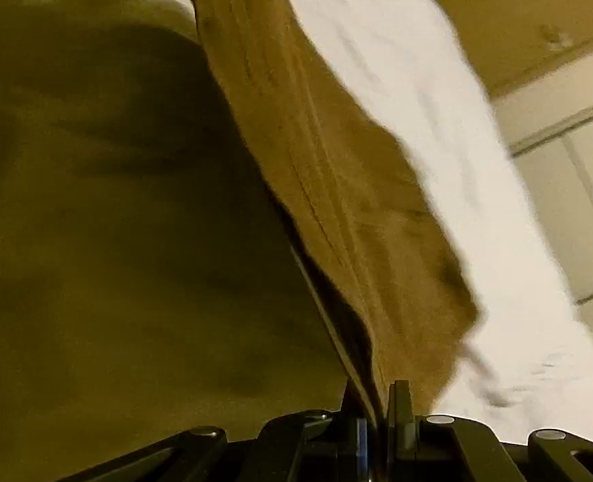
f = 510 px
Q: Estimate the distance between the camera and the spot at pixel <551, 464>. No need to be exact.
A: It's 67 mm away.
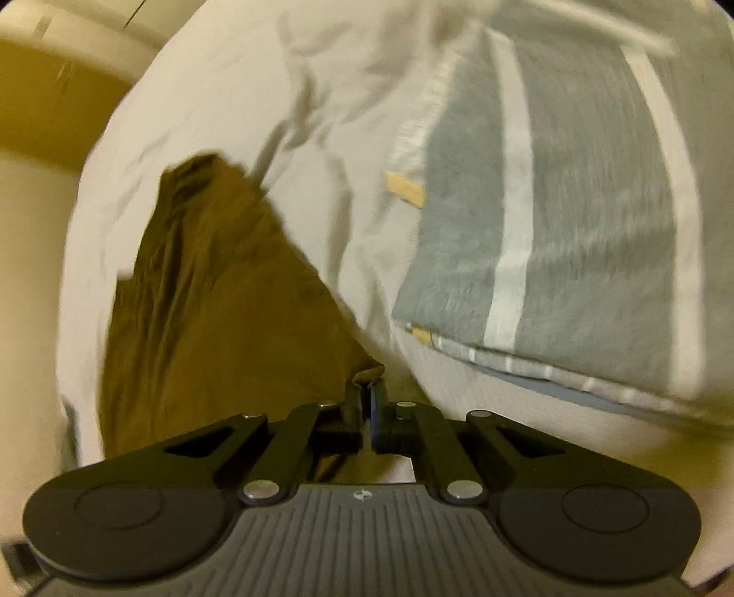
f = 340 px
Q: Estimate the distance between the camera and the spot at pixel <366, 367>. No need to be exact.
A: It's 183 mm away.
